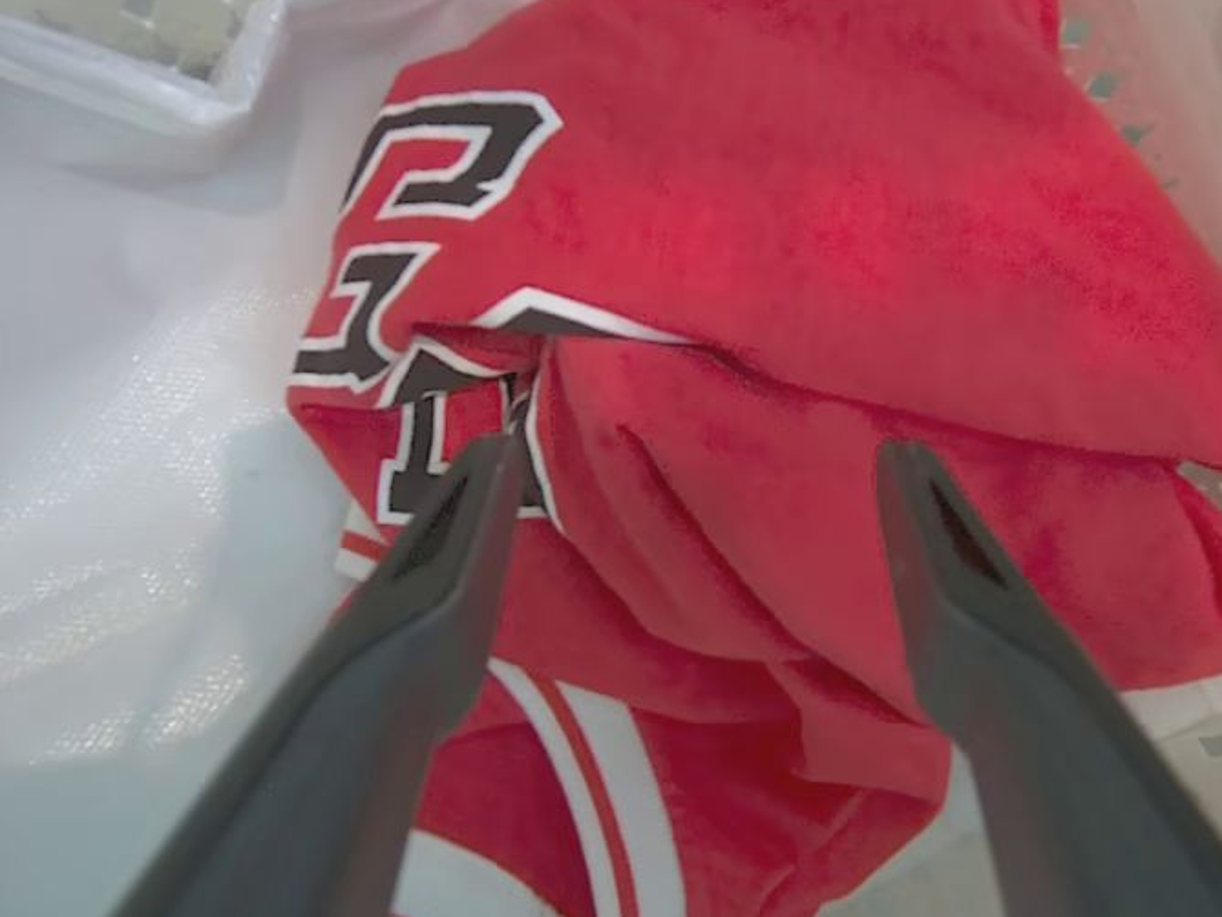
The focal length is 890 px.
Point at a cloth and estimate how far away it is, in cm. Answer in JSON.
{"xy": [757, 223], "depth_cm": 13.9}
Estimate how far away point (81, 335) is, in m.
0.154
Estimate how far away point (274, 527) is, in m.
0.180
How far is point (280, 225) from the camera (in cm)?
16.5
